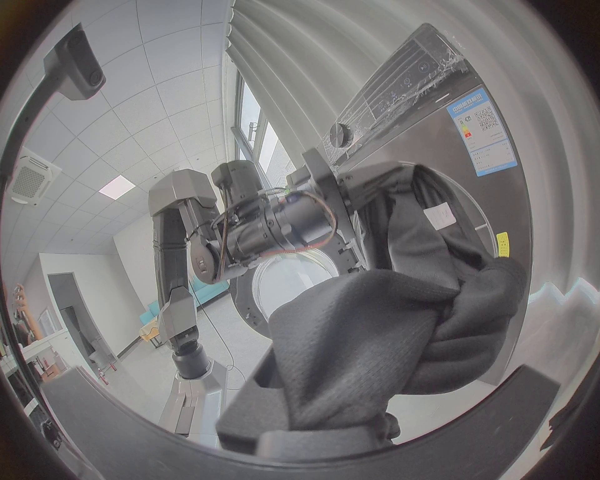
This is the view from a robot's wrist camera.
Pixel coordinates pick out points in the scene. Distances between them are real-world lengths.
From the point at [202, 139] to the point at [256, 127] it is 1.31 m.
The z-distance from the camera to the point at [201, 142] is 2.49 m.
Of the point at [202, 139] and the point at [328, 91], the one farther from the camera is the point at [202, 139].
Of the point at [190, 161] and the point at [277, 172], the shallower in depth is the point at [277, 172].
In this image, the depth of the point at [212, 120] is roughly 2.16 m.
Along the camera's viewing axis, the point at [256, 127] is 2.00 m out.
